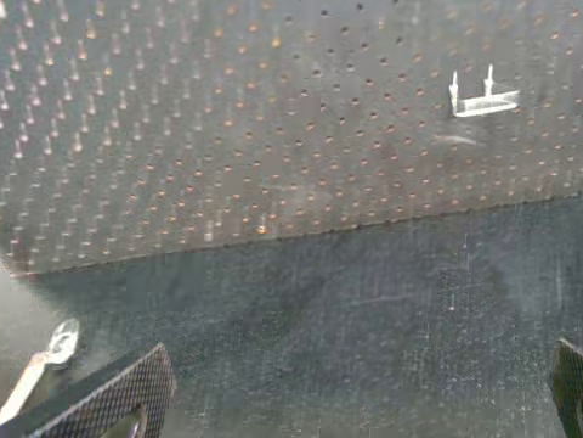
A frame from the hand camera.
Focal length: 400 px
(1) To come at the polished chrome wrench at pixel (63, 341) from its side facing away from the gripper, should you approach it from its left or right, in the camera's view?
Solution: Left.
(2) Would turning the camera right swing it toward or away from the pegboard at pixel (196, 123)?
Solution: Away from.
